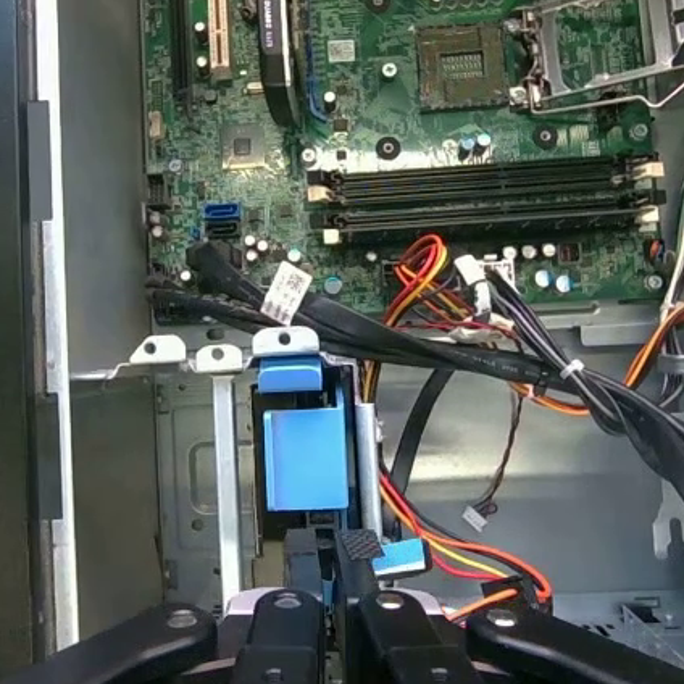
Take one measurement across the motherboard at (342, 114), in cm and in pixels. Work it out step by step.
Physical size: about 24.0 cm
Edge pixels: (146, 118), (647, 108)
Size in the image = sqrt((647 - 146)^2 + (118 - 108)^2) = 501 px
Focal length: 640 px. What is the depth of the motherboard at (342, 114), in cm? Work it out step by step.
Depth = focal length * physical size / size in the image = 640 * 24.0 / 501 = 30.7 cm
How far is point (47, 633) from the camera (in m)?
0.16
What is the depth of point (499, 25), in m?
0.31
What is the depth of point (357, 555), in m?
0.14
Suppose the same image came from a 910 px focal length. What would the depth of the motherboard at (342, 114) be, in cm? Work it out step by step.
Depth = focal length * physical size / size in the image = 910 * 24.0 / 501 = 43.6 cm
